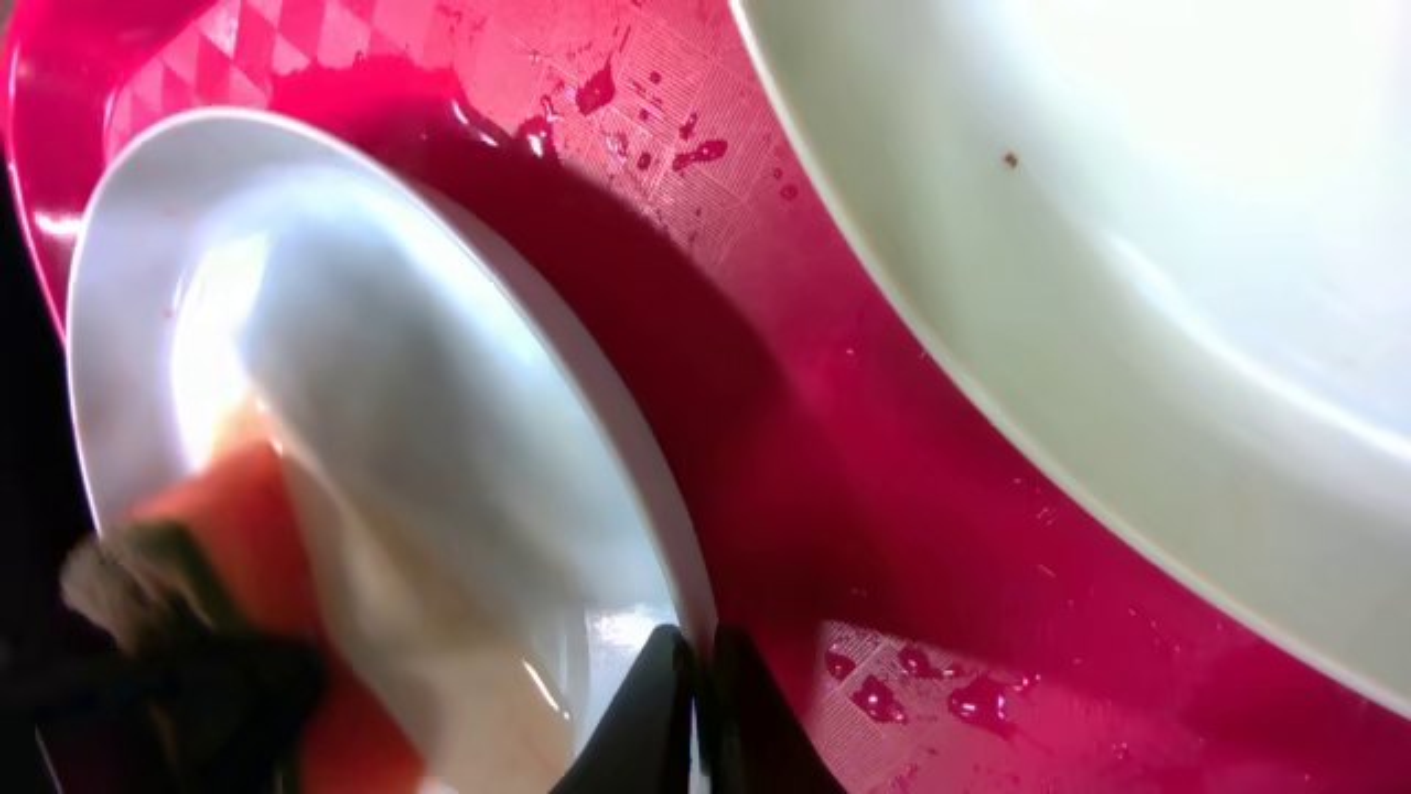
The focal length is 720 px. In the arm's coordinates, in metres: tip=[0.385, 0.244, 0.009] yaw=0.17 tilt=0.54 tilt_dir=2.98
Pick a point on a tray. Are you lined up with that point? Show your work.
Tray: at (885, 550)
Where the gripper would land: (753, 598)
Offset right in the picture ≈ 0.019 m
Offset up in the picture ≈ 0.013 m
Picture right, in the arm's axes = (cos(yaw), sin(yaw)) = (cos(0.17), sin(0.17)) = (0.986, 0.169)
Picture up, in the arm's axes = (-sin(yaw), cos(yaw)) = (-0.169, 0.986)
Move = offset right · picture right + offset up · picture up = 0.019 · (0.986, 0.169) + 0.013 · (-0.169, 0.986) = (0.017, 0.016) m
New position = tip + move = (0.385, 0.244) + (0.017, 0.016) = (0.402, 0.260) m
Length of the move = √(0.017² + 0.016²) = 0.023 m
Lined up (within 0.02 m)? 0.023 ≥ 0.02, so no
